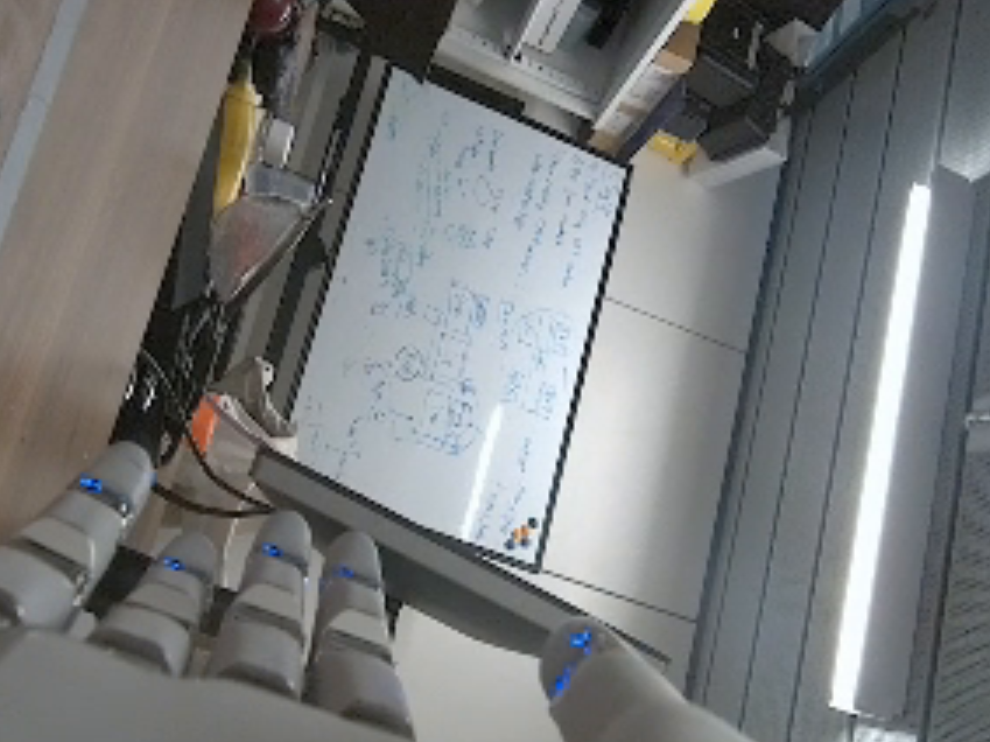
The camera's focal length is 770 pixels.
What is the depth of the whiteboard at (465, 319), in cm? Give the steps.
Real span ≈ 75.6 cm
Edge pixels: (331, 281), (584, 353)
Span in the image = √((584 − 331)² + (353 − 281)²) = 263 px
Distance = focal length × real span / span in the image = 770 × 75.6 / 263 = 221.3 cm
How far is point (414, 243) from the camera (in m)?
2.197
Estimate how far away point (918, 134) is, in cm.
215.0
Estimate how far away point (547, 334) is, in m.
2.257
